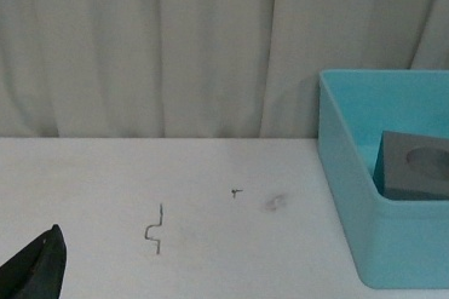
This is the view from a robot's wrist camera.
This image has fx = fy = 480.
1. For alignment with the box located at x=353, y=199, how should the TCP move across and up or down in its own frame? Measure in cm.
12.1 to the right and 19.4 down
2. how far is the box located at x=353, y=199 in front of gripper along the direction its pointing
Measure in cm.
26.2
